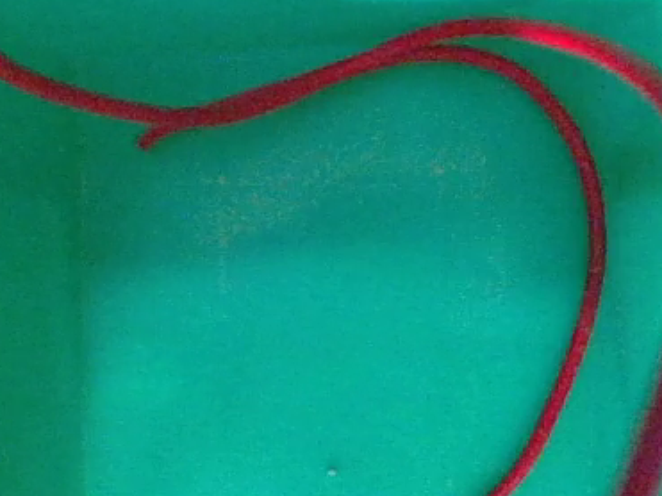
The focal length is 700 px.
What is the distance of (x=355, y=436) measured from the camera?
5.66 inches

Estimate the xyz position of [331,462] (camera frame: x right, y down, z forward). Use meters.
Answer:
(0.000, 0.045, 0.144)

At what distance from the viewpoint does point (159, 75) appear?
0.471 ft

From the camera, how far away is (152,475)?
5.76 inches

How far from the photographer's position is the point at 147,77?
0.471 feet

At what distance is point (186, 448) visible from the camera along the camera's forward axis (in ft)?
0.479

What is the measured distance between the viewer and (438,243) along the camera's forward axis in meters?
0.141

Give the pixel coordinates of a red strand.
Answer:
(595, 209)

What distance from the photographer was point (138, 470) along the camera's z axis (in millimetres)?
147

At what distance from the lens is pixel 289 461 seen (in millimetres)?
145
